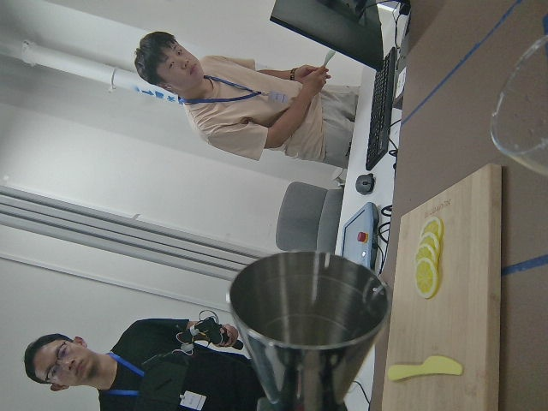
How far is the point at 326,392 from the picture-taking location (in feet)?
0.58

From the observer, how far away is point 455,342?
1.577 feet

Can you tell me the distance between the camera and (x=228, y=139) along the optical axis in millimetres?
1634

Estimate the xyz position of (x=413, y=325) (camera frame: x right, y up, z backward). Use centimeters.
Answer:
(20.5, -17.3, -58.4)

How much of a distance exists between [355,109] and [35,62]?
7.207 ft

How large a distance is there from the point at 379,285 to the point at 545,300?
297 mm

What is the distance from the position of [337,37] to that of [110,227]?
0.74 metres

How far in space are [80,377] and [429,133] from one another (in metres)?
1.61

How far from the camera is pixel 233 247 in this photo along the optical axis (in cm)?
70.6

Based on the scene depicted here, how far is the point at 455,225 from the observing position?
54.8 cm

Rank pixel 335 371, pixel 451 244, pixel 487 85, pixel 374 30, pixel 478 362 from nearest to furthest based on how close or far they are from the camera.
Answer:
pixel 335 371, pixel 478 362, pixel 451 244, pixel 487 85, pixel 374 30

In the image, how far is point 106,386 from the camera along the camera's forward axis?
160.9cm

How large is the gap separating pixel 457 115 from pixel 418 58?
0.994 ft

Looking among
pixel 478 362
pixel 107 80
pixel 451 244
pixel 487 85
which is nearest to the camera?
pixel 478 362

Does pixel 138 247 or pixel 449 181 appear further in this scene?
pixel 138 247

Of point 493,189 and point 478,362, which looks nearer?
point 478,362

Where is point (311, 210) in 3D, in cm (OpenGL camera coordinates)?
(21.5, -1.4, -232.1)

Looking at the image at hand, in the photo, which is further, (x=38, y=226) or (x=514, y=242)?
(x=38, y=226)

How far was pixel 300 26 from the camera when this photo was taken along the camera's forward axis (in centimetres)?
99.9

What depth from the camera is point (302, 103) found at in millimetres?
1682

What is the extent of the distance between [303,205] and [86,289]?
4.712 ft

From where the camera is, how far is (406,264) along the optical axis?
658mm

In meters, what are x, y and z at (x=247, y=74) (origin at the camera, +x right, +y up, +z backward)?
(-0.112, 0.566, -1.695)
